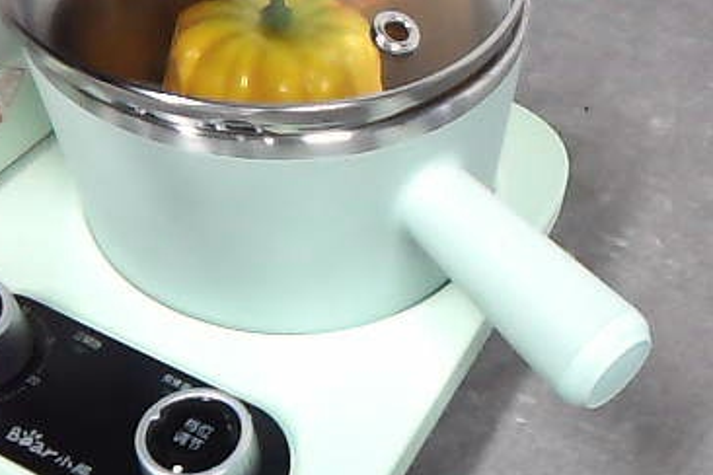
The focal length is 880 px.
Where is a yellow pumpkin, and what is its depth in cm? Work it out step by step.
Position in the image: (285, 41)
Endpoints: (172, 42), (373, 42)
Apparent span = 373 - 172 = 201 px
Actual span: about 7.1 cm
Distance = focal length * actual span / apparent span = 880 * 7.1 / 201 = 31.1 cm
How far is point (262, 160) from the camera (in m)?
0.239
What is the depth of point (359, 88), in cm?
31.9
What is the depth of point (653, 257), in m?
0.415
